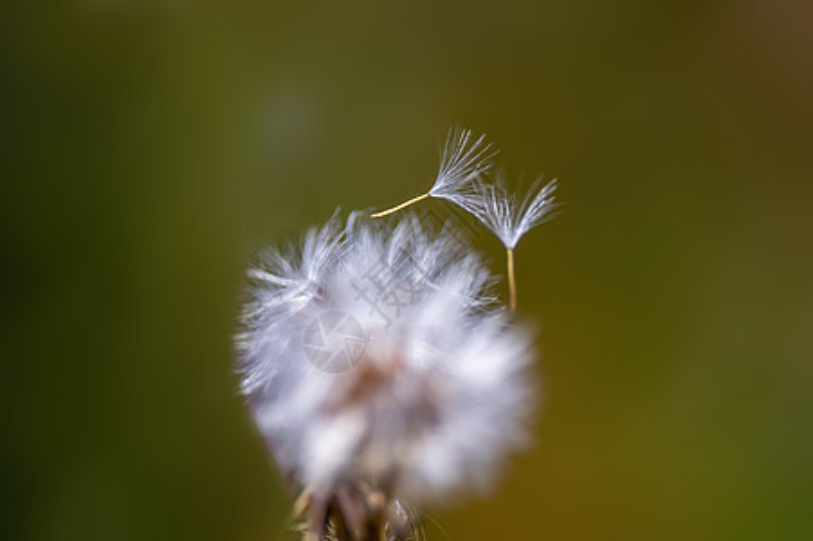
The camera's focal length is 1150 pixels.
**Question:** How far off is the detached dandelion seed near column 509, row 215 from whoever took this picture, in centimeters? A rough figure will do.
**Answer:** 11 centimeters.

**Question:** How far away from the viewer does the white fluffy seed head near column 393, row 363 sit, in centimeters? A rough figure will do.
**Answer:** 9 centimeters.

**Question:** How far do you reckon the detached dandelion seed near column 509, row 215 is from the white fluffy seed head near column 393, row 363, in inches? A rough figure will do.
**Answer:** 1 inch.

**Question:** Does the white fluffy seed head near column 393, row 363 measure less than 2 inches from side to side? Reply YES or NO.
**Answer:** YES.

